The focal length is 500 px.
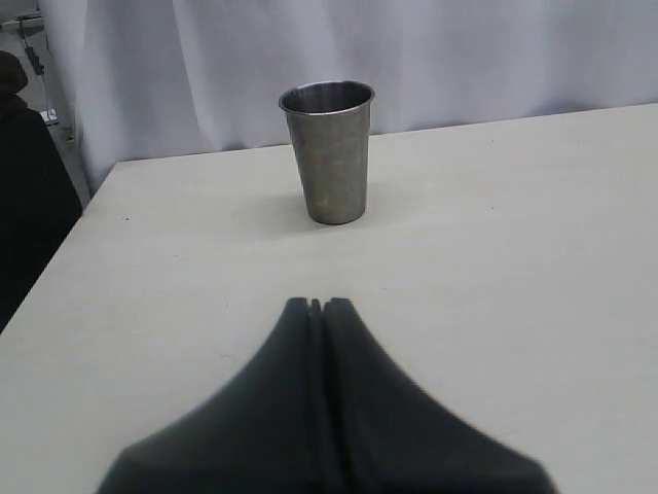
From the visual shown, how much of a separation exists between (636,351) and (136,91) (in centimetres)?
59.2

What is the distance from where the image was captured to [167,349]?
38.2cm

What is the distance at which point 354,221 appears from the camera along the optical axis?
508 millimetres

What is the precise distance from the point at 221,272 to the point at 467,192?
0.874 ft

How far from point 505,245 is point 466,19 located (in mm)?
312

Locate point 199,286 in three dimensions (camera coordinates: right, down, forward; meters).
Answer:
(-0.111, 0.055, 0.443)

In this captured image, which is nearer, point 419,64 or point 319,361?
point 319,361

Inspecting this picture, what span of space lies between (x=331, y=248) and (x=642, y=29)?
0.495 m

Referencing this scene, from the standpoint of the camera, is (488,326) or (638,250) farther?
(638,250)

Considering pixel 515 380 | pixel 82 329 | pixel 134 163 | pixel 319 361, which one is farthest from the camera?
pixel 134 163

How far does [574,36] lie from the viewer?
2.082 ft

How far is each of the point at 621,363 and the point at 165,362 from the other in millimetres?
311

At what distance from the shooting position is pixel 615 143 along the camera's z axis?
0.598m

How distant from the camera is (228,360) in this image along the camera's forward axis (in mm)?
366

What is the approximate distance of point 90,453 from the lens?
31.3cm

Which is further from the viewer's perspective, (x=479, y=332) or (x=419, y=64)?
(x=419, y=64)

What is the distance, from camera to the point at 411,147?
64.5 cm

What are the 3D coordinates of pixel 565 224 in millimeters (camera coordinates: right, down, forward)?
(219, 1, 468)

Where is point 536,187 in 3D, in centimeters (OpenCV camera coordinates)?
(21.7, -3.8, 52.9)

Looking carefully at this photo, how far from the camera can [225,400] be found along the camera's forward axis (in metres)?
0.071

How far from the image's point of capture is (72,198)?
0.579m

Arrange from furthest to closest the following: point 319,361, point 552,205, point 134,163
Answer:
point 134,163 > point 552,205 > point 319,361

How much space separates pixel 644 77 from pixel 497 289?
458 mm
